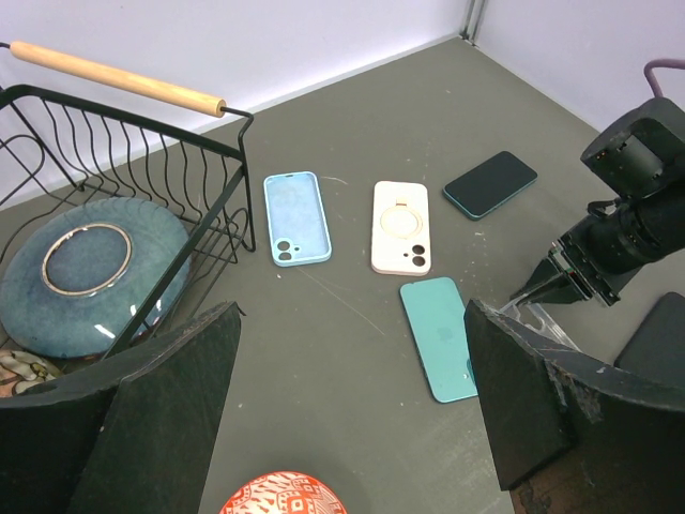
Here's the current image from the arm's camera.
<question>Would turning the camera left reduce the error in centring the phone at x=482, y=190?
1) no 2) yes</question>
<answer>1</answer>
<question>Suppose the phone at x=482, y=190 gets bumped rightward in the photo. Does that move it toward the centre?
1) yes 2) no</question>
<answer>2</answer>
